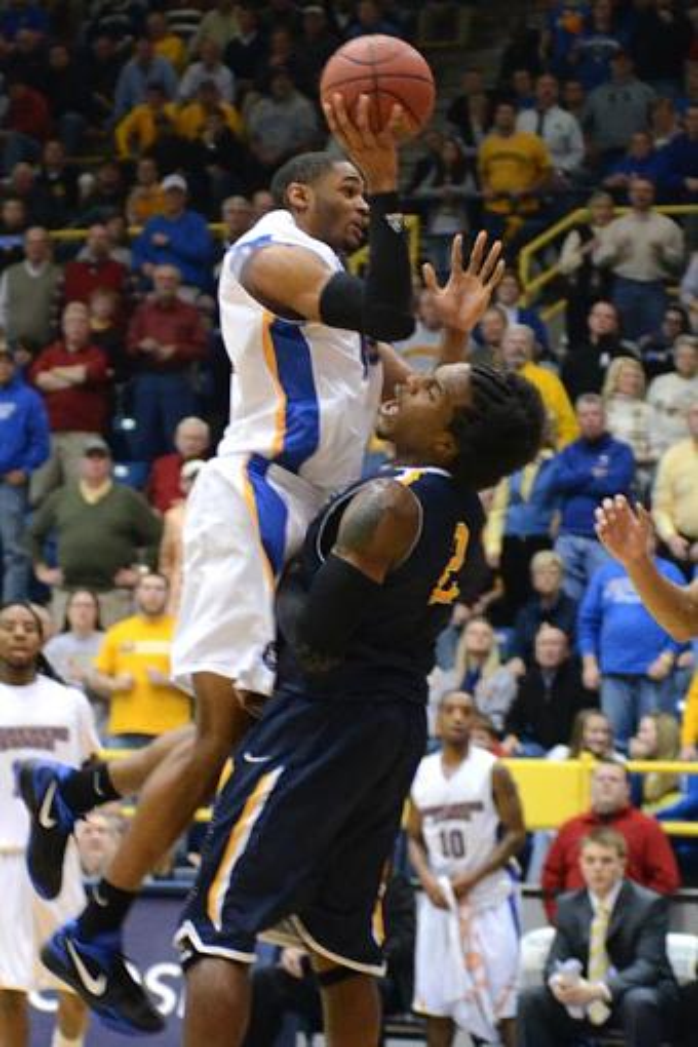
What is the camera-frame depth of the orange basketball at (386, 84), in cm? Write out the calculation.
Edges: (325, 65), (435, 106)
Physical size across the view ≈ 31.3 cm
Size in pixels = √((435 − 325)² + (106 − 65)²) = 117 px
Focal length ≈ 2420 px
Depth = focal length × physical size ÷ size in pixels = 2420 × 31.3 ÷ 117 = 647.4 cm
